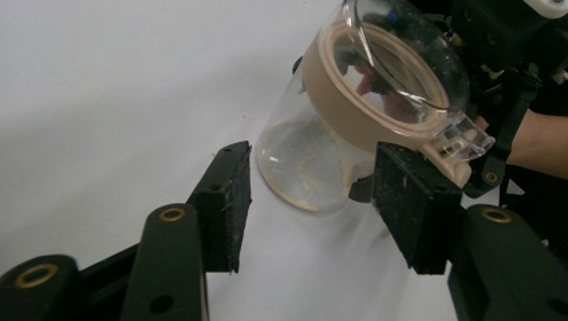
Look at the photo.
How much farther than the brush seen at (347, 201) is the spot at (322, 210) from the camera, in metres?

This photo doesn't show any brush.

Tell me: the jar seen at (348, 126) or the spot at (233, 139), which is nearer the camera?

the jar seen at (348, 126)

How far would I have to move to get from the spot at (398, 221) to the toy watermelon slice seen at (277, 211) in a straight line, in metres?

I don't see a toy watermelon slice.

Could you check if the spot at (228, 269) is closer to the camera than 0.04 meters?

no

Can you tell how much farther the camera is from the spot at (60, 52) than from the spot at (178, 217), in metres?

0.114 meters

